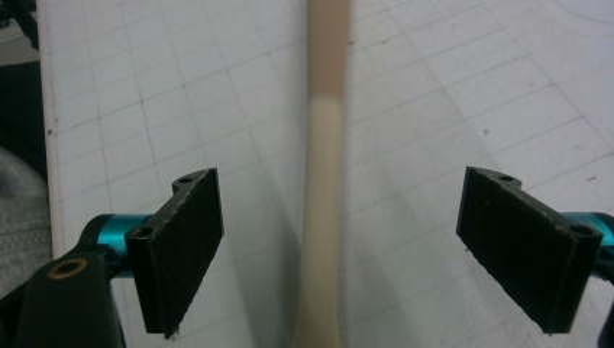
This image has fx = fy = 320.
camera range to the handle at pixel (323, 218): 13.2 cm.
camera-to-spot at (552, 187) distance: 13.0 cm.
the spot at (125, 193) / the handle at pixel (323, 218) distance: 9.4 cm.
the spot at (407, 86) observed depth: 15.4 cm.
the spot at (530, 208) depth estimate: 7.1 cm.
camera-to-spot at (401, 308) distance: 11.9 cm.
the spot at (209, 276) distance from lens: 12.9 cm.
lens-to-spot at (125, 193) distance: 14.7 cm.
